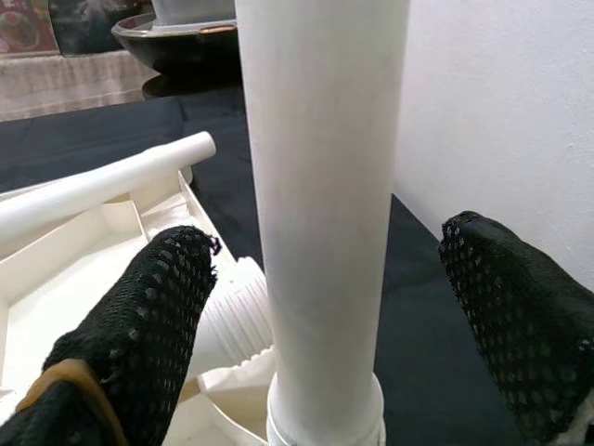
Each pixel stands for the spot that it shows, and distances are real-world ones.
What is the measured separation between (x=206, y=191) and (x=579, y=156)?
0.984 ft

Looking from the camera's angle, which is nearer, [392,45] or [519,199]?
[392,45]

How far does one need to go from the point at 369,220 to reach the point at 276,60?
0.038 metres

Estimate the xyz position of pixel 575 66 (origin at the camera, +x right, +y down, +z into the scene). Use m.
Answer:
(0.148, -0.083, 0.199)

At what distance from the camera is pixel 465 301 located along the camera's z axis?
8.9cm

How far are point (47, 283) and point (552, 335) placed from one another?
12.25 inches

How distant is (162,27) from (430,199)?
59.3 centimetres

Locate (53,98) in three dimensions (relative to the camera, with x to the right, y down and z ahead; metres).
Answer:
(-0.622, -0.310, 0.943)

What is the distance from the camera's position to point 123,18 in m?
0.928

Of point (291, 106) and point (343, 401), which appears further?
point (343, 401)

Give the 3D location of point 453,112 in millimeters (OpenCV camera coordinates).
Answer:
(119, -83, 286)

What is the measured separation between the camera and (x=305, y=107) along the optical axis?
0.069 meters

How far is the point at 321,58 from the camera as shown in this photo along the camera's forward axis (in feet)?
0.226

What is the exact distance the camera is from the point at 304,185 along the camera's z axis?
0.248 feet

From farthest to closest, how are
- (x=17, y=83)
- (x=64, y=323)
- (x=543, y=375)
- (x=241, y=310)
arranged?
(x=17, y=83) > (x=64, y=323) > (x=241, y=310) > (x=543, y=375)

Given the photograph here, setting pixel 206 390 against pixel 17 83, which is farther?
pixel 17 83

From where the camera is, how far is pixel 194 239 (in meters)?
0.092

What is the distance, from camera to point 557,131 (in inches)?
8.53

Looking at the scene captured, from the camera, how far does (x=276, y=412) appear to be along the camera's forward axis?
127 millimetres

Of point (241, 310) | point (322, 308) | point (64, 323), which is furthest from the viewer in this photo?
point (64, 323)

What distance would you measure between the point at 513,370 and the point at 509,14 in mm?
236

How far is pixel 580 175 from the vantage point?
0.693 feet
